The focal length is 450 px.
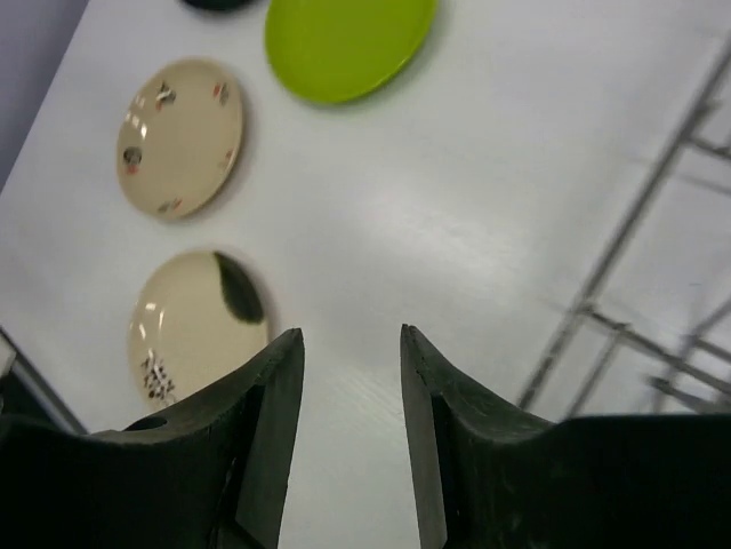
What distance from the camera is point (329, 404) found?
0.34 metres

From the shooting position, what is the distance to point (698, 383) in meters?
0.25

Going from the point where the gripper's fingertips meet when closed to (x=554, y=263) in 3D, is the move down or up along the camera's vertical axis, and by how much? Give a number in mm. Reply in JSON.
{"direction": "up", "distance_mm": 28}

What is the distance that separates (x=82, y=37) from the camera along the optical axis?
0.52 metres

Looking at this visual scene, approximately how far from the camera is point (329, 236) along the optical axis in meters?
0.36

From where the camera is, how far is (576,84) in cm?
30.2

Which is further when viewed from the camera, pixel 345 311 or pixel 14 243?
pixel 14 243

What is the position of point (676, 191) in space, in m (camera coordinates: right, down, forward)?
(0.187, -0.052, 0.270)

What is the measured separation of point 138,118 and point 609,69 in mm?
420

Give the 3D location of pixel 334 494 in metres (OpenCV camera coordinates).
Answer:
(-0.024, 0.158, 0.328)

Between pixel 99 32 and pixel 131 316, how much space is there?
1.122 ft

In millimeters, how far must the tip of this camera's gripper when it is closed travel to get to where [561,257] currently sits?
195

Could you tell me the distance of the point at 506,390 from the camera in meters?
0.29

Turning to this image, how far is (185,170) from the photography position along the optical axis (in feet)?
1.38

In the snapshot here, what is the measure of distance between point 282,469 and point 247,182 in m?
0.33

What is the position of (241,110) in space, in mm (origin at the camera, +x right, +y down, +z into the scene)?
(-113, -149, 402)

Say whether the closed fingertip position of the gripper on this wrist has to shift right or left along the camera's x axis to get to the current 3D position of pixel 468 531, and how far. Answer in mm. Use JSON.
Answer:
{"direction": "right", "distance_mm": 19}

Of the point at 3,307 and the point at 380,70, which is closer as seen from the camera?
the point at 380,70

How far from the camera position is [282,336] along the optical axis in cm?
13.4

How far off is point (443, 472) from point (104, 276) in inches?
18.76

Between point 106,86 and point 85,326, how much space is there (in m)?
0.26

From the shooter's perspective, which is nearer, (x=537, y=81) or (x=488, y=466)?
(x=488, y=466)

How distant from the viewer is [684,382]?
25.4 centimetres

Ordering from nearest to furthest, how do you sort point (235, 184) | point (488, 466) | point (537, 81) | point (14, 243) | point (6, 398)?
point (488, 466) < point (537, 81) < point (235, 184) < point (6, 398) < point (14, 243)

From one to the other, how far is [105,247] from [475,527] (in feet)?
1.62

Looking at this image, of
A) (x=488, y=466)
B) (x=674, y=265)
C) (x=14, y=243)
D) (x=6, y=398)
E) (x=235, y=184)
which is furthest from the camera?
(x=14, y=243)

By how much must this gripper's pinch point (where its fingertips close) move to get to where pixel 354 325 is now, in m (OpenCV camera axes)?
(-0.005, 0.017, 0.190)
